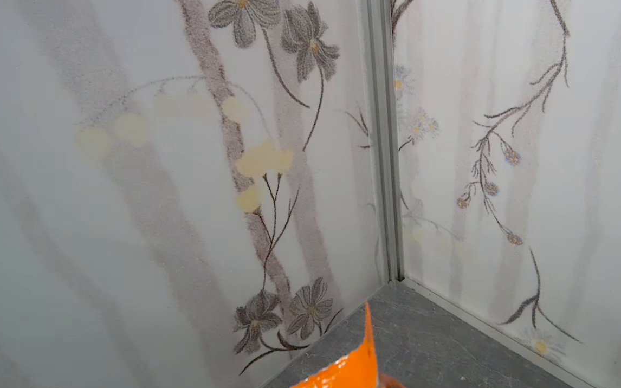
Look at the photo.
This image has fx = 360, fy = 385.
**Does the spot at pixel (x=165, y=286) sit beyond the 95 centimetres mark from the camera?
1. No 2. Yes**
1

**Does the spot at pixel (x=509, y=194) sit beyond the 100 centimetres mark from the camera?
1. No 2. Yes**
1

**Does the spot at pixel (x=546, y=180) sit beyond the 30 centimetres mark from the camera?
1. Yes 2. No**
1

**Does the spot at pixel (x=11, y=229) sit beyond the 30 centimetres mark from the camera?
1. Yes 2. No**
1

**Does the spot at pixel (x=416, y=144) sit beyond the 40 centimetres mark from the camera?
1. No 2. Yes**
2

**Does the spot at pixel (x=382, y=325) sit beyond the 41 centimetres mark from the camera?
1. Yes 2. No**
1

